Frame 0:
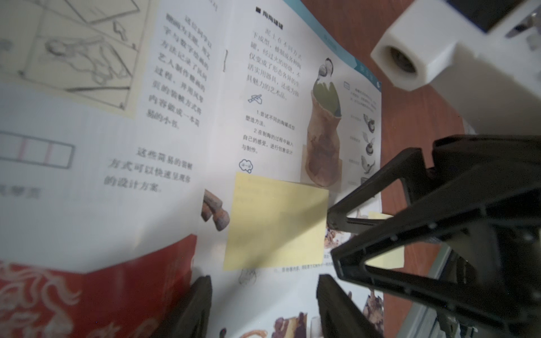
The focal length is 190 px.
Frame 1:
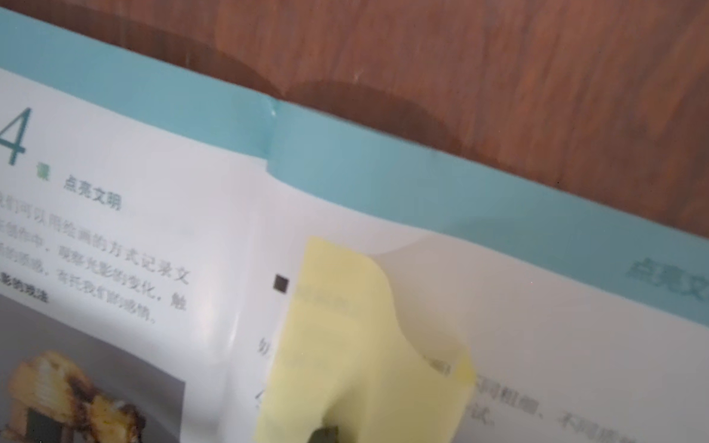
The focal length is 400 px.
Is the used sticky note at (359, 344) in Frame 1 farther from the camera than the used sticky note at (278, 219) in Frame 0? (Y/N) N
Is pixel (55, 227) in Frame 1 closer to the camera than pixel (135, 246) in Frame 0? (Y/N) N
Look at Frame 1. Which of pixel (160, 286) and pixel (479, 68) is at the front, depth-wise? pixel (479, 68)
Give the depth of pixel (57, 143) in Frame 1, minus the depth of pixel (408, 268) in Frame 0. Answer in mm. -112 millimetres
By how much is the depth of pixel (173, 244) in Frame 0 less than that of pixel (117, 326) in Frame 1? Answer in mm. 32 millimetres
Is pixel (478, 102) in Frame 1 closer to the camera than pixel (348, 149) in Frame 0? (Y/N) Y
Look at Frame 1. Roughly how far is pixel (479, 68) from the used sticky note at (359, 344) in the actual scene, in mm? 60 millimetres
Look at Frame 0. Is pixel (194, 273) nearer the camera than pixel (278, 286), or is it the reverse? pixel (194, 273)
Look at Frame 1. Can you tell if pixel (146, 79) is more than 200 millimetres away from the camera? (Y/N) N
